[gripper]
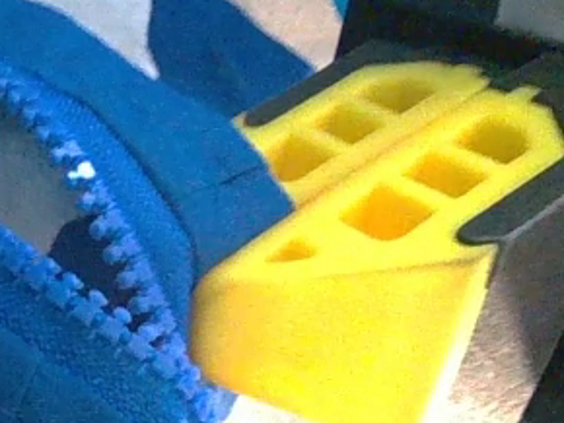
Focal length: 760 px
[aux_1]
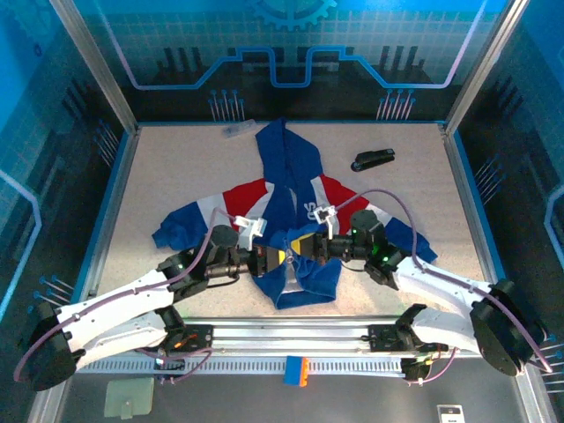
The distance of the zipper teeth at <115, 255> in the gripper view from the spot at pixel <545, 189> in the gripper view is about 5.7cm.
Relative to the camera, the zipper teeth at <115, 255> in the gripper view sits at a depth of 8.9cm.
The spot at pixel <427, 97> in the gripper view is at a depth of 13.0cm.
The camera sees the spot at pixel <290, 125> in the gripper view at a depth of 12.3cm.
